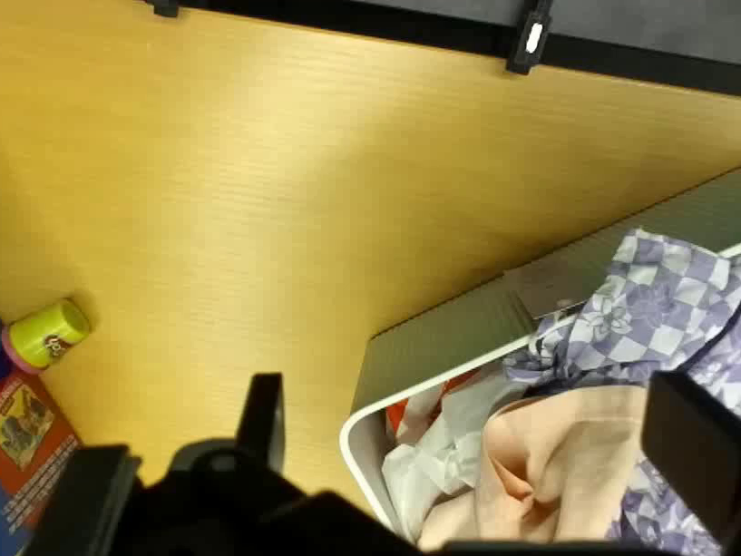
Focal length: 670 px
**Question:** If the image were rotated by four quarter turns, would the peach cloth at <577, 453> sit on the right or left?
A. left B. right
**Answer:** B

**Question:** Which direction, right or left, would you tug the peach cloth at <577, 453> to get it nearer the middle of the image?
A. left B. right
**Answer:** A

